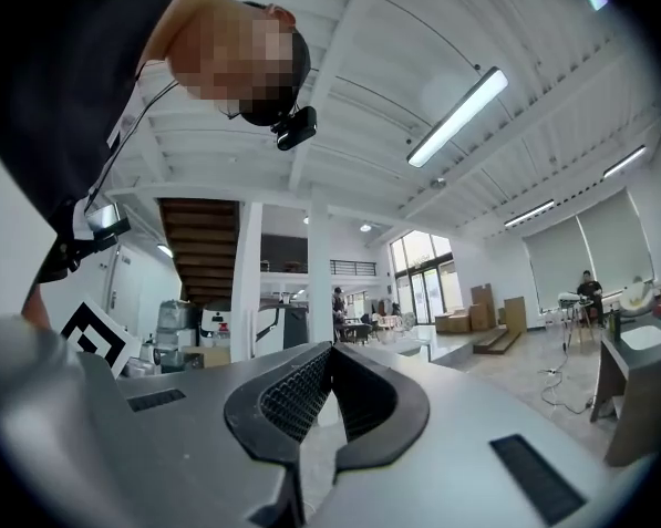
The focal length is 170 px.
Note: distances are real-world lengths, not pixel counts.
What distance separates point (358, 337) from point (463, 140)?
329.5cm

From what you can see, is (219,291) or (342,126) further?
(219,291)

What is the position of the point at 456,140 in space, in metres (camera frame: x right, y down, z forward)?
(1.377, -1.356, 1.311)

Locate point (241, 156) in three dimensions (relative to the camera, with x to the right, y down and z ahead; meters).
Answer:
(-0.979, -1.182, 1.537)

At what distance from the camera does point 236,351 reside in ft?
4.874

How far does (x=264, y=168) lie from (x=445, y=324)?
5.576 metres

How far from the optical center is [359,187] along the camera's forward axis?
2.178 metres

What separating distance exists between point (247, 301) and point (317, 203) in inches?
64.29

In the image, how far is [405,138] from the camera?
140.9 centimetres

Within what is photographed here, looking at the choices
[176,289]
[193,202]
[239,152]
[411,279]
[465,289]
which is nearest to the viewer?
[239,152]

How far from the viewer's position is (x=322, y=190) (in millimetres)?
2128

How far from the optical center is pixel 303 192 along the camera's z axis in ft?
6.635

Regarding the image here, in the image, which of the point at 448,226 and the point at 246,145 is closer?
the point at 246,145

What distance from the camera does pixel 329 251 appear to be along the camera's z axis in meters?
1.940

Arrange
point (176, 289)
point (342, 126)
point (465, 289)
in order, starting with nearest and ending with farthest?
point (342, 126)
point (176, 289)
point (465, 289)

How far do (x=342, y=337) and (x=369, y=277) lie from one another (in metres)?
3.123

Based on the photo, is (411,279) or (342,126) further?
(411,279)

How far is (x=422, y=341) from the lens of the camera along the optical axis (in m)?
1.824

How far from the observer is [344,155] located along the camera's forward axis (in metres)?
1.653

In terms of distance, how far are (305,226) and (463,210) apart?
4769 millimetres

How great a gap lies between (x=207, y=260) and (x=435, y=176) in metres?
3.737

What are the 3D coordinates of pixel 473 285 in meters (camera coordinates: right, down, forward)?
(4.321, 0.648, 4.143)

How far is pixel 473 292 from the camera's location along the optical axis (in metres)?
4.085
